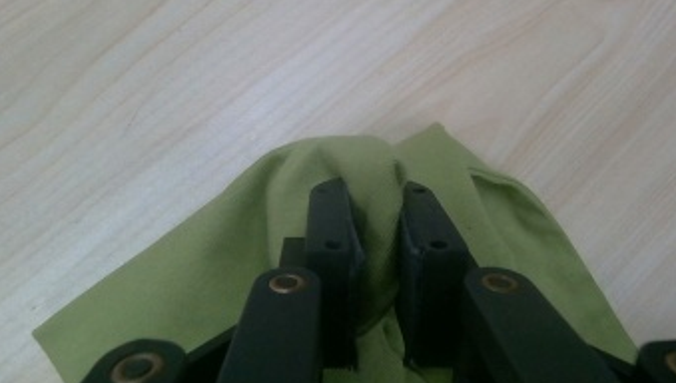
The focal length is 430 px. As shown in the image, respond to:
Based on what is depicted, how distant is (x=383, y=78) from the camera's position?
0.19m

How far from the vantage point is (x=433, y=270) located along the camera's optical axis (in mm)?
80

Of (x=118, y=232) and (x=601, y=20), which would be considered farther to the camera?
(x=601, y=20)

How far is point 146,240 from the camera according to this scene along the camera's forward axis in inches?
6.64

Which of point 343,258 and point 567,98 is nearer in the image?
point 343,258

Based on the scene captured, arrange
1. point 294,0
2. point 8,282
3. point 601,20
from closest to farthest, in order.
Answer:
point 8,282, point 294,0, point 601,20

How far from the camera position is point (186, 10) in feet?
0.59

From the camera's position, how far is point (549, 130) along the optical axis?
0.655ft

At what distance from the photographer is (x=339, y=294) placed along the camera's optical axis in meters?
0.08

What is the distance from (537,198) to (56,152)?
19.5cm

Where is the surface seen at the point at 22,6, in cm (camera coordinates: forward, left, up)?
(16.8, 12.7, 7.4)

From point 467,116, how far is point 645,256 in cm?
10.5

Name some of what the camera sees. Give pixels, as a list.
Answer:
- cloth [202, 278]

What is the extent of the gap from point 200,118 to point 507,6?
15.0 cm

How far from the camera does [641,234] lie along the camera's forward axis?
20.2 centimetres

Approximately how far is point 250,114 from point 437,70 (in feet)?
0.28

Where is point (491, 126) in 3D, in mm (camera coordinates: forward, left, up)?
(195, -68, 29)

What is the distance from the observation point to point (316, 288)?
0.236ft
